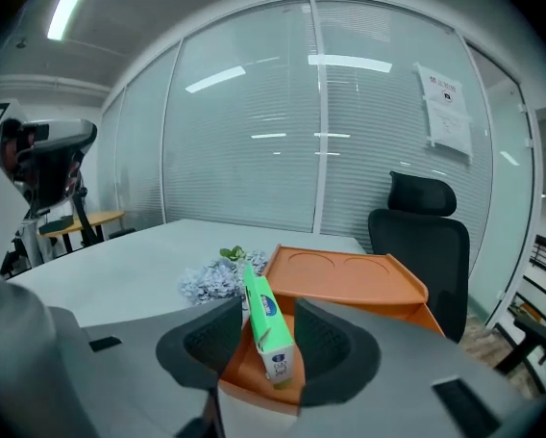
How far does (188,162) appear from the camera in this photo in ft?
2.843

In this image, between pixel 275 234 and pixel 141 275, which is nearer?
pixel 141 275

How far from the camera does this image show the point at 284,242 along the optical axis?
0.597 metres

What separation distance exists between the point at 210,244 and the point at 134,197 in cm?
138.7

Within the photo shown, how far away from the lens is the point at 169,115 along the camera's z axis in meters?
0.849

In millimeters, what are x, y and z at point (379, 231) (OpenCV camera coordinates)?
(356, 39, 429)

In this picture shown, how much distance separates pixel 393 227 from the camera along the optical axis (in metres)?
0.428

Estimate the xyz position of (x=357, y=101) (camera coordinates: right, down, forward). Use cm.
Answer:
(41.8, -57.7, 55.4)

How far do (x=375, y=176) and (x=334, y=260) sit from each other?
0.586 meters

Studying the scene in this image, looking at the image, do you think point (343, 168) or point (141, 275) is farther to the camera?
point (343, 168)

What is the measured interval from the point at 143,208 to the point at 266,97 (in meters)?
1.424

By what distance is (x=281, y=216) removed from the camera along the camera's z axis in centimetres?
76.8

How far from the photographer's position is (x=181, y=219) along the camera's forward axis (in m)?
0.981

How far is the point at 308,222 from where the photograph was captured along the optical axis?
0.736m

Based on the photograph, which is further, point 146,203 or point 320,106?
point 146,203

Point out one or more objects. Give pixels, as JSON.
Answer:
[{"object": "black office chair", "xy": [424, 228]}, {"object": "orange tray", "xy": [352, 272]}]

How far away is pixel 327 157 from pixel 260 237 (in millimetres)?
492

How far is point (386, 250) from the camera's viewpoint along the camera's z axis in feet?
1.296
